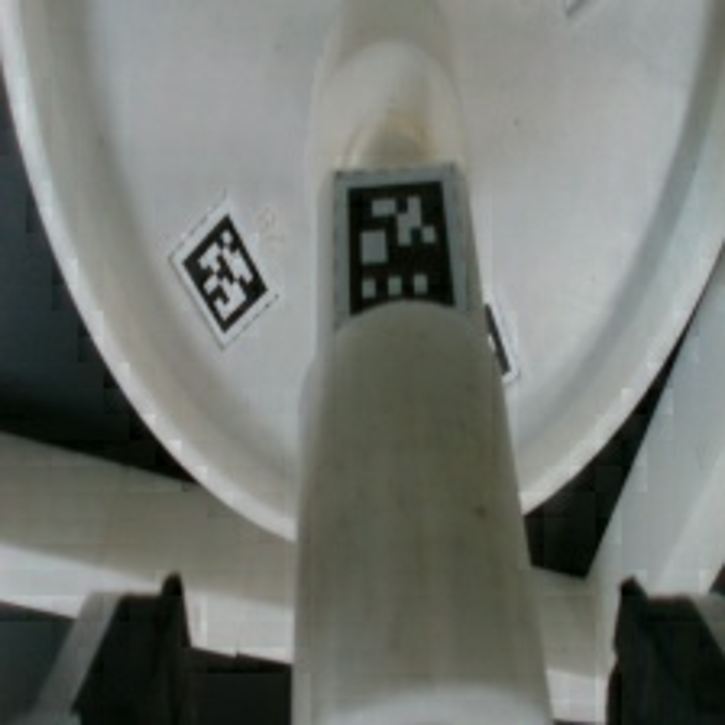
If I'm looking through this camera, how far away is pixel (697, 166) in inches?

approximately 6.2 inches

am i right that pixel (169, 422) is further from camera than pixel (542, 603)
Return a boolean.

false

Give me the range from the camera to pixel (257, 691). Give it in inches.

approximately 10.3 inches

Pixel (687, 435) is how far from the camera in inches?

approximately 7.1 inches

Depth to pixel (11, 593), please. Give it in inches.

approximately 7.4 inches

